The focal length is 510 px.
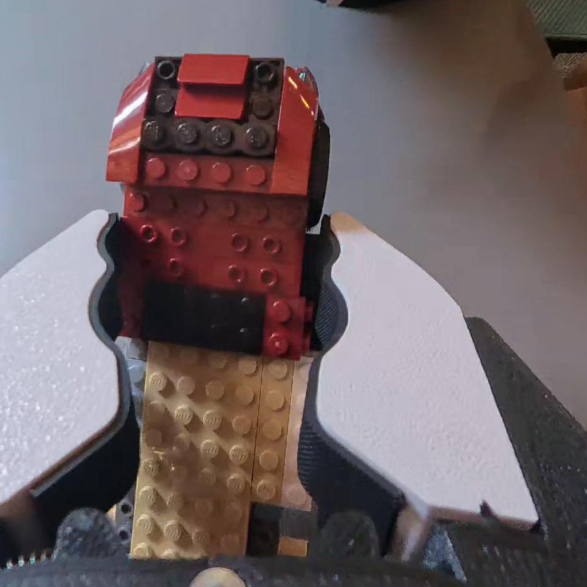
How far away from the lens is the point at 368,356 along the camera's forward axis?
3.43 inches

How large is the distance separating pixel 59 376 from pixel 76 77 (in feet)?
0.71

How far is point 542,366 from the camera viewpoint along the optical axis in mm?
222

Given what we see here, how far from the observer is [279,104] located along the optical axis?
0.12 m

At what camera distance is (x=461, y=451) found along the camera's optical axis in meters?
0.07

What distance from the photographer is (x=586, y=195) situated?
0.25m

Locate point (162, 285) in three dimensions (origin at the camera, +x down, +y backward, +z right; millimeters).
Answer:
(-2, -127, -34)

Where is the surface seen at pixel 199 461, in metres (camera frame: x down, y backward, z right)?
(0.042, -0.131, -0.025)

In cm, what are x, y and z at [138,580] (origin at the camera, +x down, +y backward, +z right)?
(2.9, -5.2, -1.6)

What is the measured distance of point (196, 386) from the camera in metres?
0.13

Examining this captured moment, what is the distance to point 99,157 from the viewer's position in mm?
224

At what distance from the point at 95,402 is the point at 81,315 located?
2.1cm

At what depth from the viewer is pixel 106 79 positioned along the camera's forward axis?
0.785 feet

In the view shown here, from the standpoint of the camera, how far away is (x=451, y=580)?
2.25 inches
